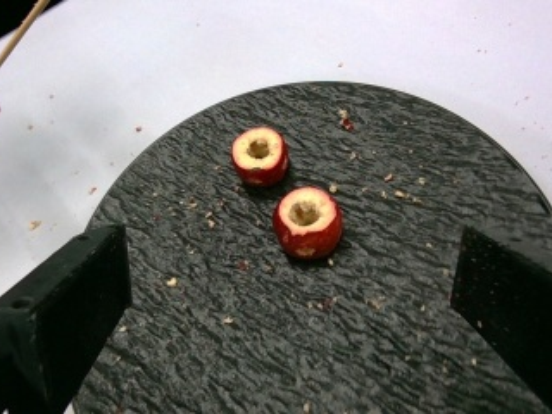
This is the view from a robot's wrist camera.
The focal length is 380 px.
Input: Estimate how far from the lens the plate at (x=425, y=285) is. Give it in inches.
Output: Approximately 6.1 in
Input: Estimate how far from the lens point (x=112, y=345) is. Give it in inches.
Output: Approximately 6.2 in
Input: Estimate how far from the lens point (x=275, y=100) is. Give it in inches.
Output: Approximately 8.5 in
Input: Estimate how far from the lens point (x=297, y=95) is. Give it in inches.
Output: Approximately 8.4 in
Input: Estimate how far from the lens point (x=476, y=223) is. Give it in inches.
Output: Approximately 6.3 in
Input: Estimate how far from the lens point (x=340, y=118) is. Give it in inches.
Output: Approximately 8.0 in
